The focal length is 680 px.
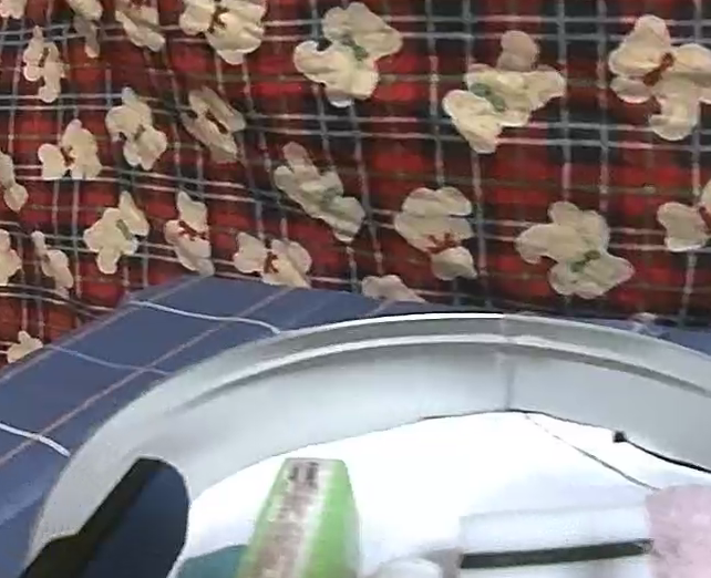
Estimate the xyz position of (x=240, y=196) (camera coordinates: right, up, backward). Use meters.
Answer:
(-0.096, 0.075, -0.553)

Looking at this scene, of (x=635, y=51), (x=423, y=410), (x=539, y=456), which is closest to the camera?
(x=539, y=456)

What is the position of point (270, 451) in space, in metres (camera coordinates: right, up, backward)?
(-0.040, -0.075, -0.307)

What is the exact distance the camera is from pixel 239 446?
296 millimetres

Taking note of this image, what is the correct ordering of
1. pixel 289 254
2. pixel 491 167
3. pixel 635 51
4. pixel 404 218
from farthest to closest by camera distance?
pixel 289 254
pixel 404 218
pixel 491 167
pixel 635 51

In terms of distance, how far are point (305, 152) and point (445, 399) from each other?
9.39 inches

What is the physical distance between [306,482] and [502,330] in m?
0.140

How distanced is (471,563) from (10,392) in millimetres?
324

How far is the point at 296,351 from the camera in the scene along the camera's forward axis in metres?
0.302

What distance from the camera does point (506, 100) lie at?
1.350ft

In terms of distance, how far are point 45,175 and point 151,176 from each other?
0.466ft

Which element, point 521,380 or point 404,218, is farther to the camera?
point 404,218

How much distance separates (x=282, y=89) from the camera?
46.9 centimetres

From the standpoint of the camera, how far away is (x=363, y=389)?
0.319 metres

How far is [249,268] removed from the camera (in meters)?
0.579

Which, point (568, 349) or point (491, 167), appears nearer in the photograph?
point (568, 349)

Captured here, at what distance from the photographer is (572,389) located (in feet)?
1.000

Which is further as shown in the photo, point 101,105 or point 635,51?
point 101,105

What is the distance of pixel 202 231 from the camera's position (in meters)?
0.589

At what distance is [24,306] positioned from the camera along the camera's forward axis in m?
0.707

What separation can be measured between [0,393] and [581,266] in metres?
0.389

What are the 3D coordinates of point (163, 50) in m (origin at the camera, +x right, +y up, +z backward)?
(-0.159, 0.187, -0.505)

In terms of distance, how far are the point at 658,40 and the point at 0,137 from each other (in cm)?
62.3
